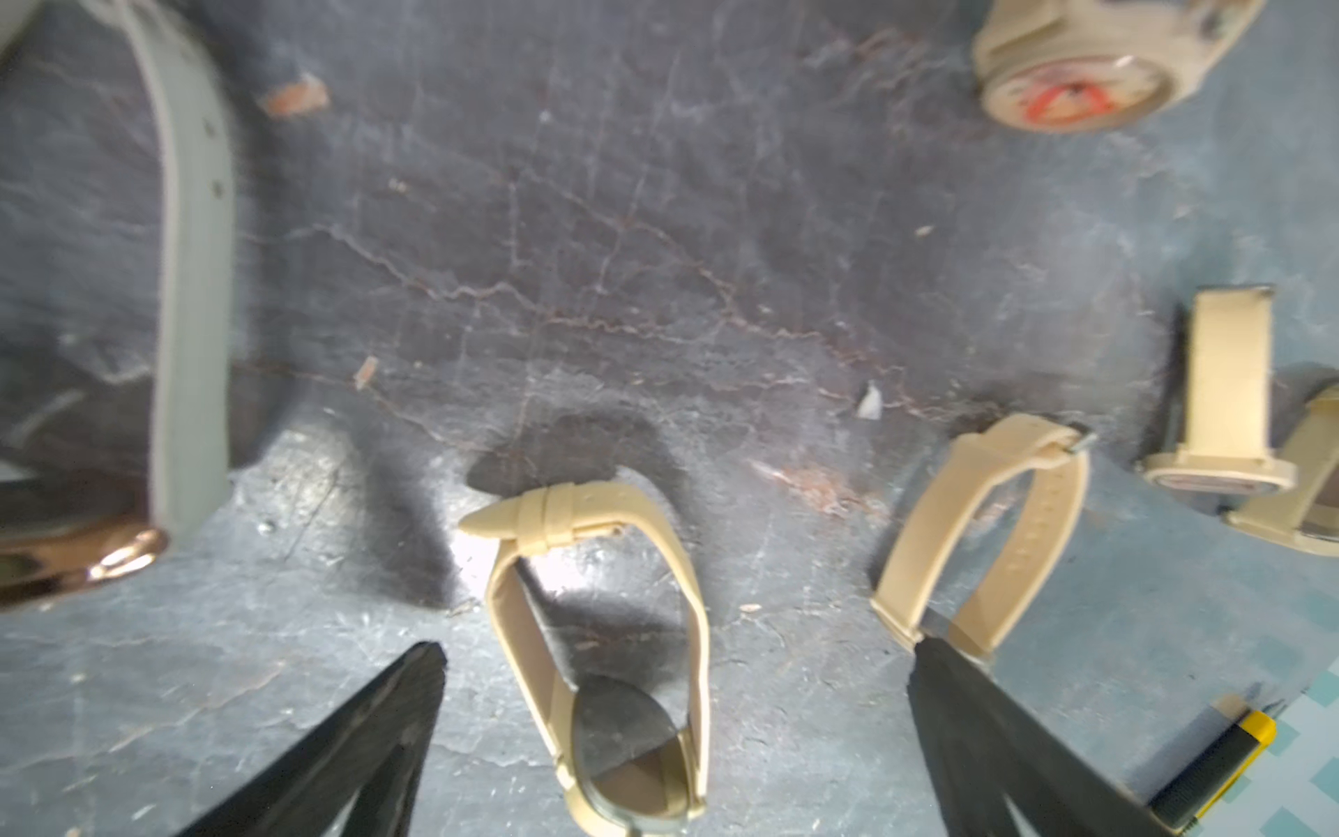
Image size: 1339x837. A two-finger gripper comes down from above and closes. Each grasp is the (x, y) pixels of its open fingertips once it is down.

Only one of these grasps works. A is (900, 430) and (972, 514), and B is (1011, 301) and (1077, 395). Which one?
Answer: A

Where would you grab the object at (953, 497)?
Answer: [[916, 405], [987, 508]]

